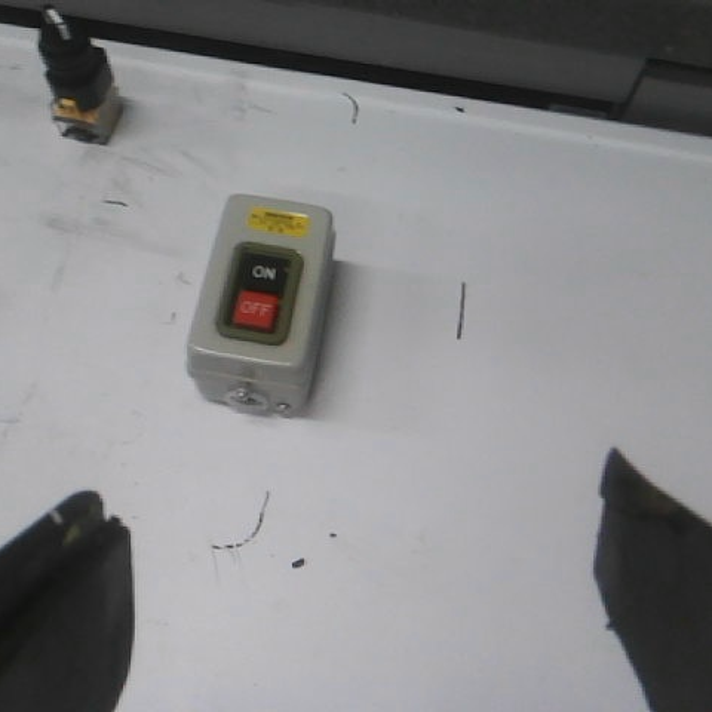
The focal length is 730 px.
[INFO] the grey switch box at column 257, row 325 lateral side relative to the gripper: left
[INFO] the grey switch box distance to camera (cm): 32.8
